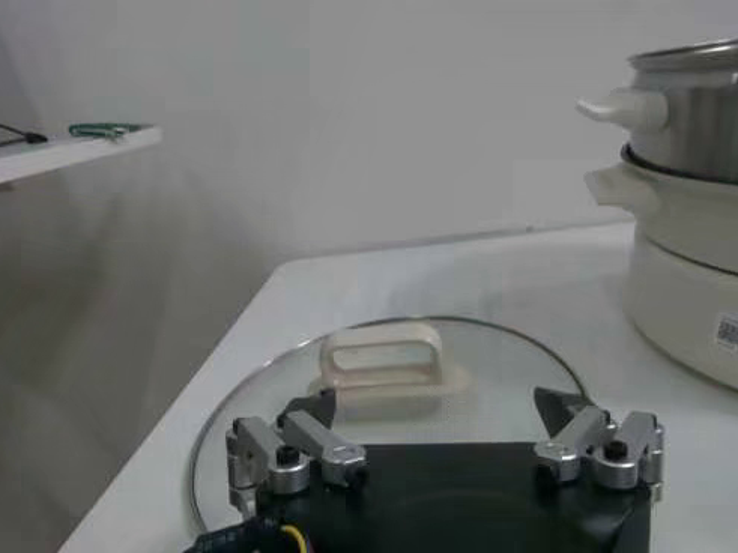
1. Would the spot at <48, 317> be more than 70 inches from the camera in this shot?
1: No 2: Yes
1: No
2. What's the distance from my viewpoint to the spot at <125, 187>?
1: 15 inches 2: 29 inches 3: 8 inches
2: 29 inches
3. Camera-to-spot at <463, 421> range?
1: 14 inches 2: 27 inches
1: 14 inches
4. Please report the distance between the lens and the spot at <438, 128>.
1: 40 inches 2: 64 inches 3: 26 inches
3: 26 inches
